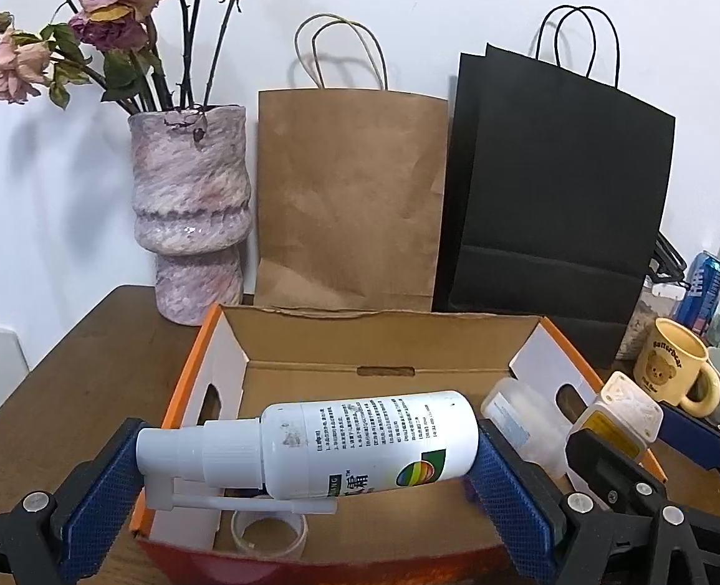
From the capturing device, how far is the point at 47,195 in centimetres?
42.9

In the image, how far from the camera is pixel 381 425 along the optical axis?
9.6 centimetres

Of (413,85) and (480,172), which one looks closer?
(480,172)

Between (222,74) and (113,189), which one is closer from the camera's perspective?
(222,74)

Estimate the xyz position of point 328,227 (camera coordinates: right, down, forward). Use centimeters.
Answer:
(-3.2, -6.9, 39.9)

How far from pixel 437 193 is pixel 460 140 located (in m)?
0.06

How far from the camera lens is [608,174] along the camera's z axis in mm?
326

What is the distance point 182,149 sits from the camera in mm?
303

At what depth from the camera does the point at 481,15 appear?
34.6cm

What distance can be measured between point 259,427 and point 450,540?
0.654ft

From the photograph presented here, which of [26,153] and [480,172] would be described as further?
[26,153]

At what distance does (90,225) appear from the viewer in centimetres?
45.4

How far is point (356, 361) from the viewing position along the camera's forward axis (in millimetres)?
364

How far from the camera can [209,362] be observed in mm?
265

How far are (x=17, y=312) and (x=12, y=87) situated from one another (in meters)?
0.55

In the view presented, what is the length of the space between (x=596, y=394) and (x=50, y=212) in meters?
0.72

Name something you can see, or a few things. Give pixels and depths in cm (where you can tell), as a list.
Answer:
- flower vase [188, 215]: 33.3 cm
- white spray bottle [360, 442]: 9.2 cm
- brown bag [350, 196]: 38.6 cm
- black bag [553, 196]: 34.0 cm
- clear plastic container [522, 423]
- open cardboard box [310, 570]: 13.8 cm

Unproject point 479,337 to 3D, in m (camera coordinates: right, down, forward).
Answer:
(0.119, 0.044, 0.367)
